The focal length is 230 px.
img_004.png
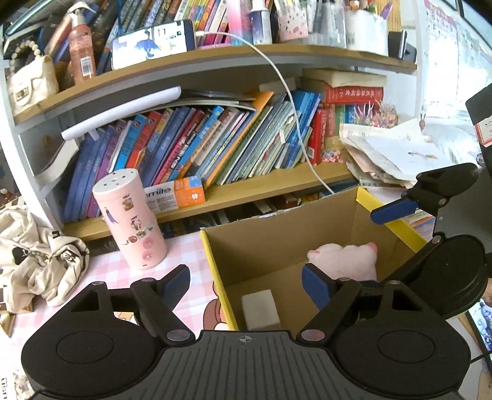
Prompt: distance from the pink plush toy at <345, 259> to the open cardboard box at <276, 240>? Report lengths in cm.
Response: Best guess: 9.5cm.

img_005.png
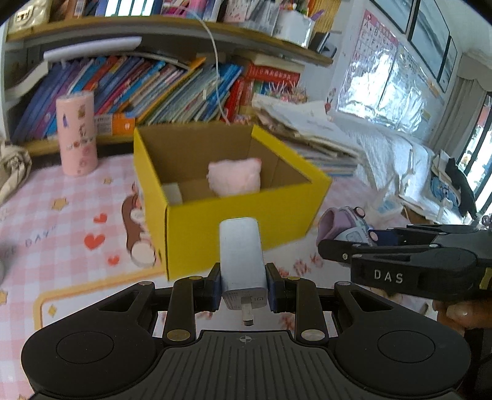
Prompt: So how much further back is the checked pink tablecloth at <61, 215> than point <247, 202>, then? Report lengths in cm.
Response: Just about 4.3cm.

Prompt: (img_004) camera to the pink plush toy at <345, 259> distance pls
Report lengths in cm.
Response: Roughly 26.5cm.

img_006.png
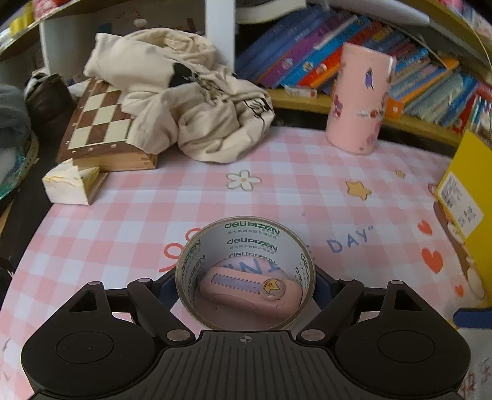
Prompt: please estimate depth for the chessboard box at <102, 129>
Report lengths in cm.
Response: The camera is 23.6cm from the chessboard box at <102, 129>.

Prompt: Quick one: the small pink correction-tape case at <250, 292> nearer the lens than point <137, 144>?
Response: Yes.

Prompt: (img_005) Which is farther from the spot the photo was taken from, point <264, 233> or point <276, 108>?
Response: Point <276, 108>, it's more distant.

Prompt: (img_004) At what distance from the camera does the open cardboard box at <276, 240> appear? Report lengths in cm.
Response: Maybe 31.2cm.

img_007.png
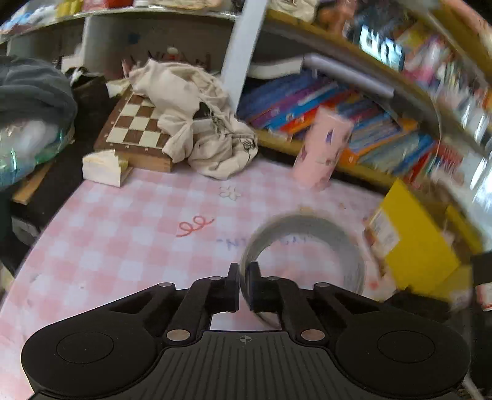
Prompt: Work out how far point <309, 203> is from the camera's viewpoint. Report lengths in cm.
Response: It's roughly 44.8cm from the lens.

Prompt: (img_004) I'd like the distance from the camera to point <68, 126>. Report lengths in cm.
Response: I'd say 47.4cm.

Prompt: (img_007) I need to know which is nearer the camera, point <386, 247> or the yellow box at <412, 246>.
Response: The yellow box at <412, 246> is closest.

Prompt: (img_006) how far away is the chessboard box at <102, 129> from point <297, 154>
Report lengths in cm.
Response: Straight line: 26.5cm.

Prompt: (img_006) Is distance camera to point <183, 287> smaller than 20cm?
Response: Yes.

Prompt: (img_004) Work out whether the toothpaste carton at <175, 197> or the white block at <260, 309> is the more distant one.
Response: the toothpaste carton

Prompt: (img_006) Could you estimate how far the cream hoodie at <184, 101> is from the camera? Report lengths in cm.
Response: Roughly 23.9cm.

